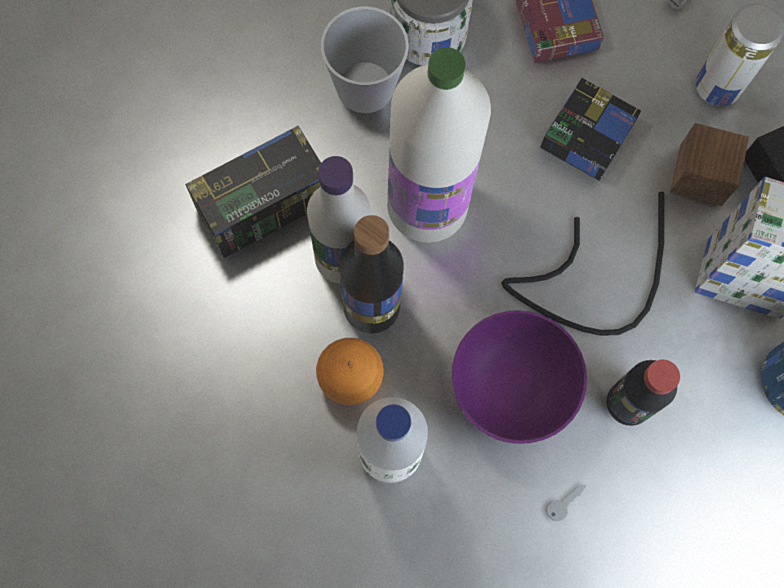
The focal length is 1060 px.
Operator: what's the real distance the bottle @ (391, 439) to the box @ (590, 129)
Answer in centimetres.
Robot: 44.8 centimeters
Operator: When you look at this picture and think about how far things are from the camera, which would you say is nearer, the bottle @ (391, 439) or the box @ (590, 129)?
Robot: the bottle
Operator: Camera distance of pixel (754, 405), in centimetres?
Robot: 109.8 centimeters
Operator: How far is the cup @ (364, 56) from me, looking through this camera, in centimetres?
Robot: 118.8 centimeters
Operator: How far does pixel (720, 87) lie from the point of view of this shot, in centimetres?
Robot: 115.4 centimeters
